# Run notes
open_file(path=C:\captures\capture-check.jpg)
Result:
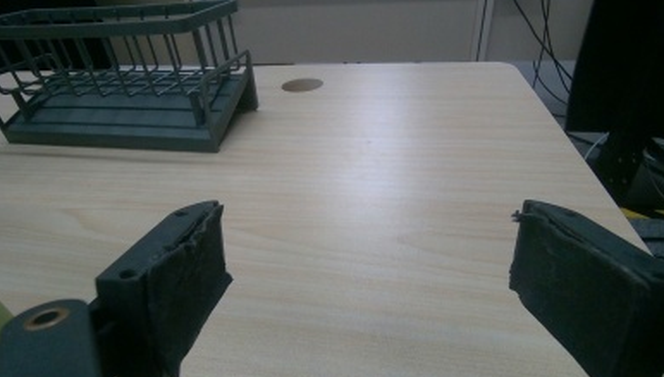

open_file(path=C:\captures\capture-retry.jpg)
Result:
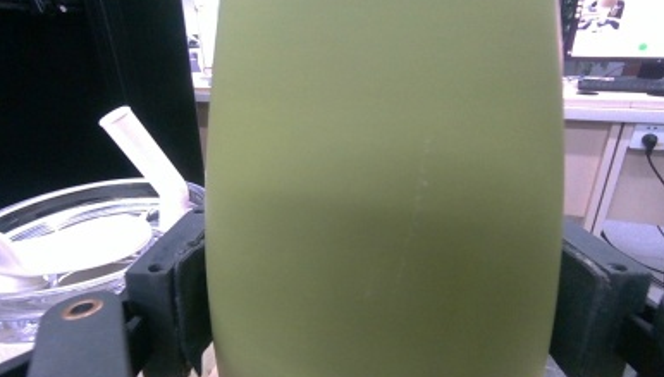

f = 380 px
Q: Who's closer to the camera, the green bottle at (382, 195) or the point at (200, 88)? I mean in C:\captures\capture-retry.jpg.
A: green bottle at (382, 195)
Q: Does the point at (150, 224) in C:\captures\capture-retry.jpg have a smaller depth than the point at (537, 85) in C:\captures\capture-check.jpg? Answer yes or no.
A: yes
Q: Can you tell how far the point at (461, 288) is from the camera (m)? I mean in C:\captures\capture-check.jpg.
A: 0.180
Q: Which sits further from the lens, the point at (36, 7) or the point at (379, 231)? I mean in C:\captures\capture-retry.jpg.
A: point at (36, 7)
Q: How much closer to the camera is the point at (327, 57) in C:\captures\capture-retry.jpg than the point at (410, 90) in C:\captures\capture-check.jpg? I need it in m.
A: 0.360
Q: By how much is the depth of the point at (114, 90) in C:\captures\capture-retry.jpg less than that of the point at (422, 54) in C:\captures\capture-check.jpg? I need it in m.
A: 0.272
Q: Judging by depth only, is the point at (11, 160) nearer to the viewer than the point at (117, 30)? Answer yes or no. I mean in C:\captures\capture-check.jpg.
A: no
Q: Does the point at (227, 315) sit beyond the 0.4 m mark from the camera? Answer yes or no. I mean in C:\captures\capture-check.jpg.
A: no
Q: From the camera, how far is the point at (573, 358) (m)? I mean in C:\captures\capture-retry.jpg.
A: 0.072
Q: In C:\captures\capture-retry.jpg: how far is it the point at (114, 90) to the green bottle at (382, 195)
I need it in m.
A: 1.491
